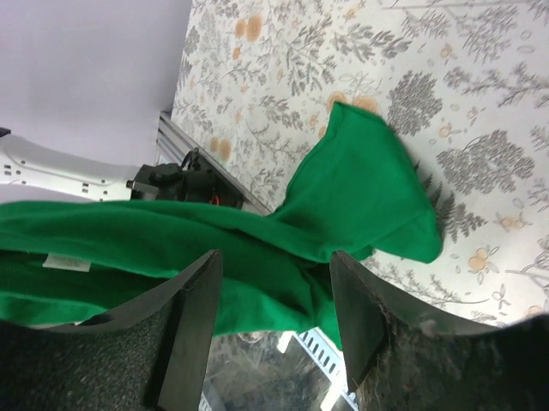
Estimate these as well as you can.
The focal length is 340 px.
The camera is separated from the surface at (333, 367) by 43 centimeters.
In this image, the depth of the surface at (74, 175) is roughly 50 centimeters.
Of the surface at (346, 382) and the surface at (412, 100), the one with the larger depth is the surface at (346, 382).
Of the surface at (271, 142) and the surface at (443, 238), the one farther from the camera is the surface at (271, 142).
